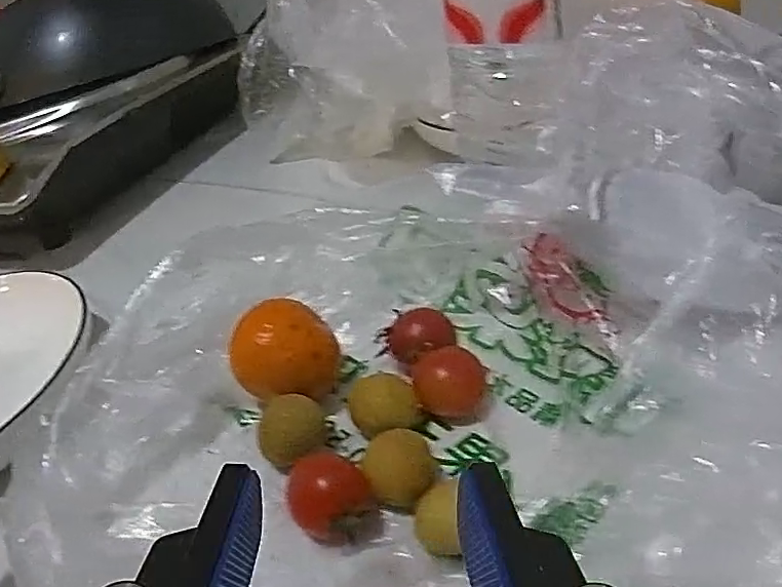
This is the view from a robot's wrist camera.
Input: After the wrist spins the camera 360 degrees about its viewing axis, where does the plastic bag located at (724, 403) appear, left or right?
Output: right
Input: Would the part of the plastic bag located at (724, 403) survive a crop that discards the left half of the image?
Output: yes
